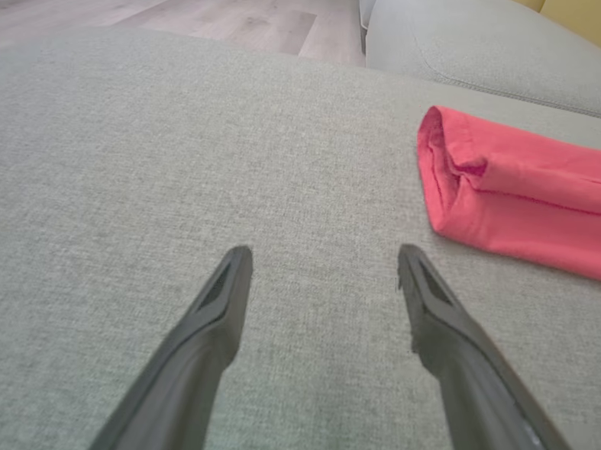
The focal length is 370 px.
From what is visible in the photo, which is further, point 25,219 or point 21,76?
point 21,76

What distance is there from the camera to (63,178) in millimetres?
184

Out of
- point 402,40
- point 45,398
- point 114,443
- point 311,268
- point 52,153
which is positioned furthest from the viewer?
point 402,40

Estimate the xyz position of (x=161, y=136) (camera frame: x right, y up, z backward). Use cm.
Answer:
(-7.9, 5.0, -21.8)

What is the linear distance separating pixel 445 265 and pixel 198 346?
128 millimetres

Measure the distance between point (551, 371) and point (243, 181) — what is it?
0.161 meters

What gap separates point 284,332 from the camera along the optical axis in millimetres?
139

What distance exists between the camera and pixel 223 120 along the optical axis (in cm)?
23.9

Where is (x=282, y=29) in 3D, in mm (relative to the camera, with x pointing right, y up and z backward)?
(-82, 928, -1775)

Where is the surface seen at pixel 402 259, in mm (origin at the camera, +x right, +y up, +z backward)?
(28, -10, -103)

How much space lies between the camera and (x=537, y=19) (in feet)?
3.070

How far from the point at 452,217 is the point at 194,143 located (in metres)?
0.145

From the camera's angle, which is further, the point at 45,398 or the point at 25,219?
the point at 25,219

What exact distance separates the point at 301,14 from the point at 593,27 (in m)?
1.481

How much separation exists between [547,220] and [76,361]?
21.0cm

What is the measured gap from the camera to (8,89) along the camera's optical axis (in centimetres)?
25.0

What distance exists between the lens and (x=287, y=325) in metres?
0.142

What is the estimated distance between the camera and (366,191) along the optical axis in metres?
0.200

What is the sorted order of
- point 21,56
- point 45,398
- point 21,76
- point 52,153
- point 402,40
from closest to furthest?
point 45,398 < point 52,153 < point 21,76 < point 21,56 < point 402,40

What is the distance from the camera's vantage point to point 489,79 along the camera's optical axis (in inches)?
21.46

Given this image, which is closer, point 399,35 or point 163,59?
point 163,59

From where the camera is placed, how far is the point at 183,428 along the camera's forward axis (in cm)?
6.4

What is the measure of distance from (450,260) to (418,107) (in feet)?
0.551
